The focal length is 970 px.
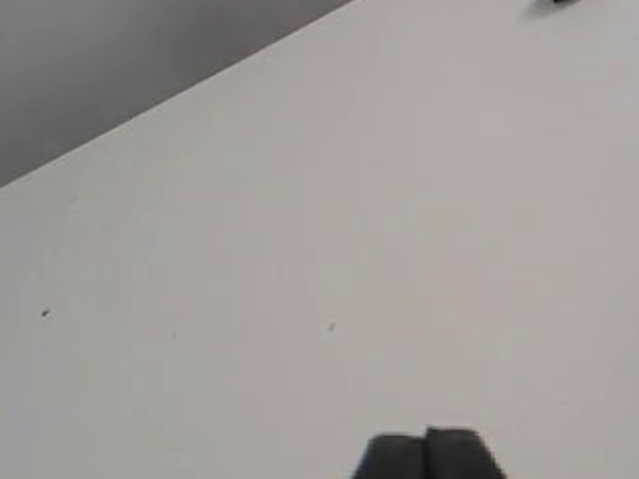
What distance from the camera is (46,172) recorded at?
649 mm

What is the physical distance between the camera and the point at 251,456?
37.7cm

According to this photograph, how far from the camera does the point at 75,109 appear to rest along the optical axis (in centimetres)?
71.3

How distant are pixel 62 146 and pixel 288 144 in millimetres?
250

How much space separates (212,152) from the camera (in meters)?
0.570

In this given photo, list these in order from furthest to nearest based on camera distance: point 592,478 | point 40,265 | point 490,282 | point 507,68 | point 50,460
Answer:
point 40,265, point 507,68, point 50,460, point 490,282, point 592,478

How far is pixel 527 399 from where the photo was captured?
329mm

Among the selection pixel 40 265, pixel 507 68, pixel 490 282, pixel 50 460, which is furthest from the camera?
pixel 40 265

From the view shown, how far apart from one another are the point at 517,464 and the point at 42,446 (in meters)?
0.235

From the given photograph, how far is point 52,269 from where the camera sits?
0.557 metres

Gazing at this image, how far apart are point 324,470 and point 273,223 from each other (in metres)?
0.166

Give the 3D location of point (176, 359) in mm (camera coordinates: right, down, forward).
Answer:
(-64, 55, 446)

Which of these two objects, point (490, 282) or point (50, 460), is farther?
point (50, 460)

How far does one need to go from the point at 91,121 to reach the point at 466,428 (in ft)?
1.534

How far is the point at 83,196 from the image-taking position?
0.600m

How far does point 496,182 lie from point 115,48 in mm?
361

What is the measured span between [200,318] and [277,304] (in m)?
0.042

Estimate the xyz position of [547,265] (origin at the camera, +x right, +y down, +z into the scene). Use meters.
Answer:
(0.089, 0.010, 0.373)

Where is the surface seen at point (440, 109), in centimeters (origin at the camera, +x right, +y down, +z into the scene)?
(6.2, -6.7, 49.6)

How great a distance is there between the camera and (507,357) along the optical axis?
0.348m

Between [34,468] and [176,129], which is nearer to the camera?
[34,468]

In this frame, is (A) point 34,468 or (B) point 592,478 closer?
(B) point 592,478

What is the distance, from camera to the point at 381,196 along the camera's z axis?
46.4cm
